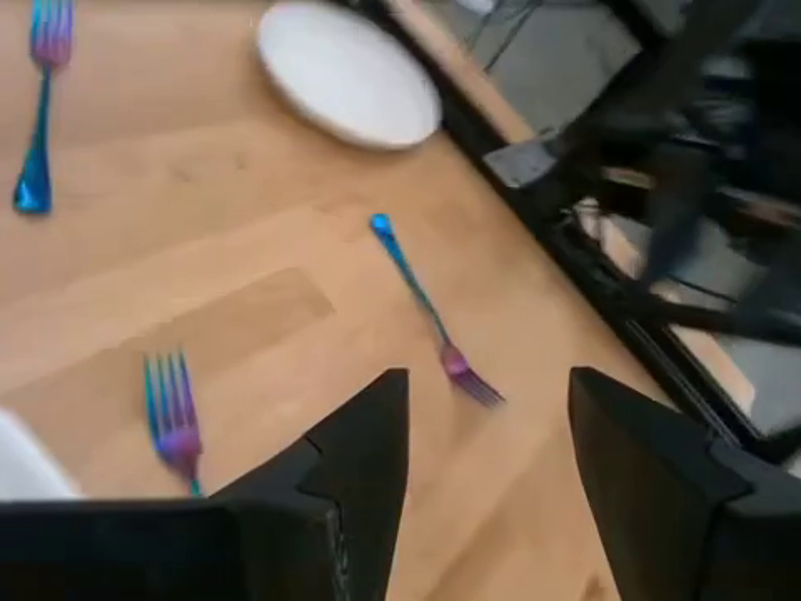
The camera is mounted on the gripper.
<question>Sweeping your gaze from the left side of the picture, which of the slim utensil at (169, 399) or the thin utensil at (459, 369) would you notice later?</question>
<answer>The thin utensil</answer>
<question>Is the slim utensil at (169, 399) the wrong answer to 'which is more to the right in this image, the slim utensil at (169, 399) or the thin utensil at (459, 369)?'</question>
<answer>Yes</answer>
